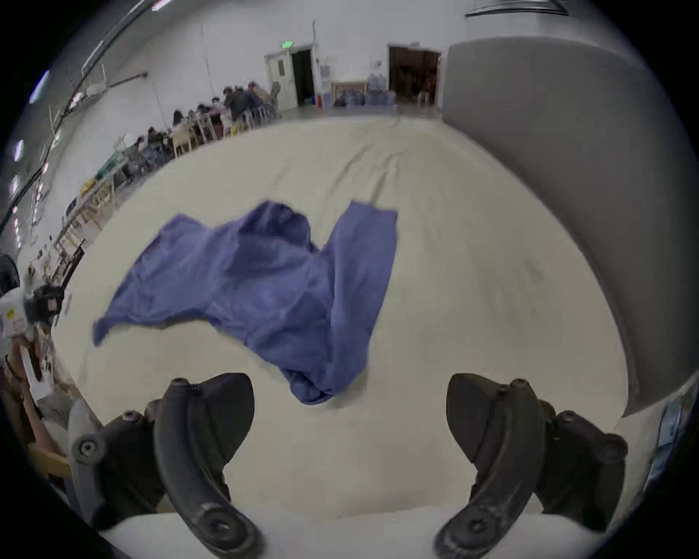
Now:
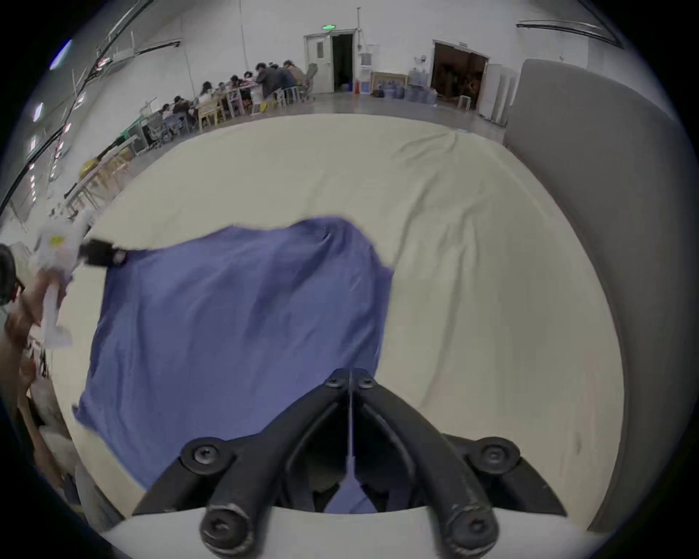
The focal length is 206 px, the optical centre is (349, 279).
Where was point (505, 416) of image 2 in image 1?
[429, 233]
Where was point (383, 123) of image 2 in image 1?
[339, 122]
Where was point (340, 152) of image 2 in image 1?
[307, 142]
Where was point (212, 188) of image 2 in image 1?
[218, 174]
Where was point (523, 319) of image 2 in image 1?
[433, 194]
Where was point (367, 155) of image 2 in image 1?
[326, 141]
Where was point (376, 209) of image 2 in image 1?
[331, 163]
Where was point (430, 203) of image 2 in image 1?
[367, 156]
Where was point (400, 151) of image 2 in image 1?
[350, 136]
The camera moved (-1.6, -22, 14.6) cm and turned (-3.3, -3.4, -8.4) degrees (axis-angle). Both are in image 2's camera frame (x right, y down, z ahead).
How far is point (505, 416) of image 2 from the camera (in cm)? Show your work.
Same point in image 1: (429, 233)
Lens distortion: too large to triangulate
Depth by eye: about 15.0 cm
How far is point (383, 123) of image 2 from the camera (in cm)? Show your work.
Same point in image 1: (339, 122)
Lens distortion: too large to triangulate
Depth by eye: about 64.9 cm
